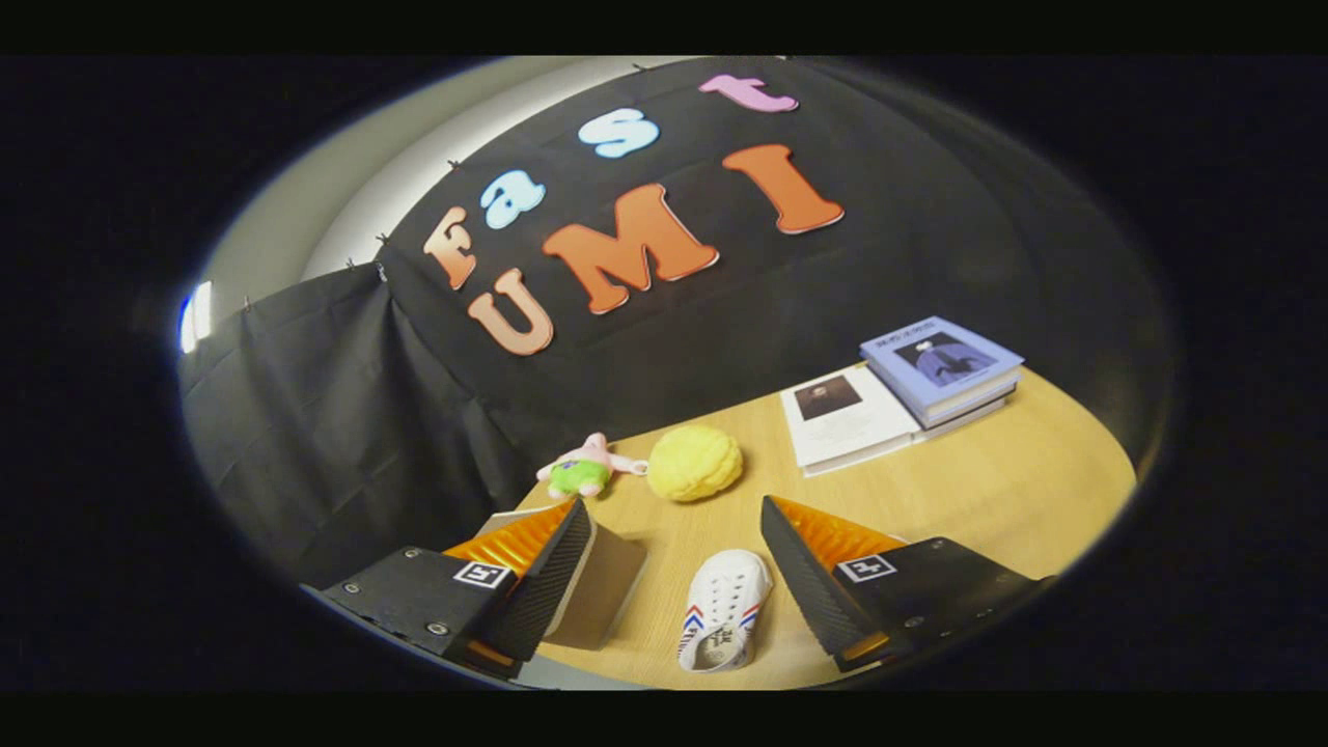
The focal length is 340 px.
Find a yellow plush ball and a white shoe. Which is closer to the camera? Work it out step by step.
Yellow plush ball: pixel (693, 454), depth ≈ 46.6 cm
White shoe: pixel (730, 584), depth ≈ 26.9 cm
Depths: 26.9 < 46.6
Closer to the camera: white shoe
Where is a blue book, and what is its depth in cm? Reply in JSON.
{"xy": [947, 369], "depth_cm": 32.7}
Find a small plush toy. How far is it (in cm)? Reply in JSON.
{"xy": [578, 473], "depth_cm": 61.9}
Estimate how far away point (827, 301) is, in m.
0.692
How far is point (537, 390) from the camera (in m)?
1.006
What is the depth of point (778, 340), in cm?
76.6
